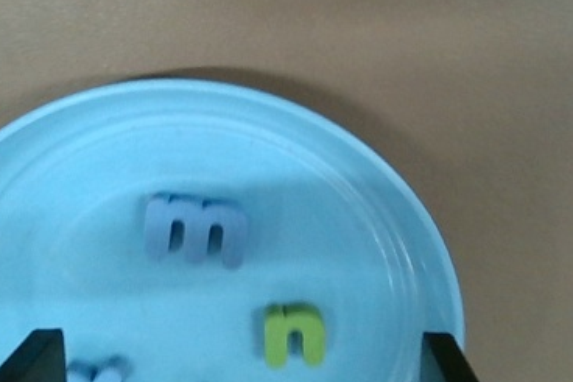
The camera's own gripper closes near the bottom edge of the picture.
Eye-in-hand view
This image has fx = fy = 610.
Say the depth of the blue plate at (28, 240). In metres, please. 0.22 metres
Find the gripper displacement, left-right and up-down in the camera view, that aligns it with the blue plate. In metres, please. left 0.08 metres / up 0.02 metres
